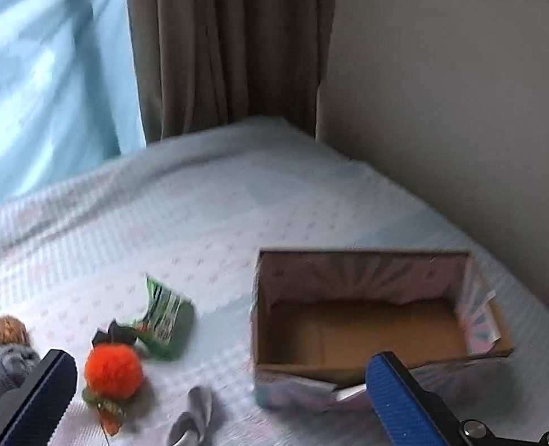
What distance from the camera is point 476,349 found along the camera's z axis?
15.26 inches

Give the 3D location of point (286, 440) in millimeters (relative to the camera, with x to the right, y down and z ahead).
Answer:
(22, 241, 334)

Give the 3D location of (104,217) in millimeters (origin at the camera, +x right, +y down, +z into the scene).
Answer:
(-341, -17, 641)

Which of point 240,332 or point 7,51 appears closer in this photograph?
point 240,332

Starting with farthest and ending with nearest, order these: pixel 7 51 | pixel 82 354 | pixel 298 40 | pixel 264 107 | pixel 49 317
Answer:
pixel 264 107 > pixel 298 40 > pixel 7 51 > pixel 49 317 > pixel 82 354

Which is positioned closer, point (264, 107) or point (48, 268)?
point (48, 268)

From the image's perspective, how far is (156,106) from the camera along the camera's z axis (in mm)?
869

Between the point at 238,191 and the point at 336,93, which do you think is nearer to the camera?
the point at 238,191

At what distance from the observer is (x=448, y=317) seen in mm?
460

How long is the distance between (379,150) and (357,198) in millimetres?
299

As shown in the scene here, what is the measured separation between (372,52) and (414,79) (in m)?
0.15

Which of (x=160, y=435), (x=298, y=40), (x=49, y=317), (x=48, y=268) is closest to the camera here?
(x=160, y=435)

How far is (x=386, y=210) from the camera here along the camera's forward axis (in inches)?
26.92

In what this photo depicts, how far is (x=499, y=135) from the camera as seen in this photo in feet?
2.01

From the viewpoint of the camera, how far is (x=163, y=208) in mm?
665

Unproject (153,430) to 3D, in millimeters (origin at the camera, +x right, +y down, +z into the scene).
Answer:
(-135, 242, 333)

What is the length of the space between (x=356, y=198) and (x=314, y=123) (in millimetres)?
476

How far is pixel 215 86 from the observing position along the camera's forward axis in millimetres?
910

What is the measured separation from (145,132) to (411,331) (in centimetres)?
85.6

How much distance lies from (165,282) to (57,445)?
30.0cm

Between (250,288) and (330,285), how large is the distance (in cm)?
12.5

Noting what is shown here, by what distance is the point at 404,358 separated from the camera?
1.363 ft

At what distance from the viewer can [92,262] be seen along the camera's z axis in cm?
54.4
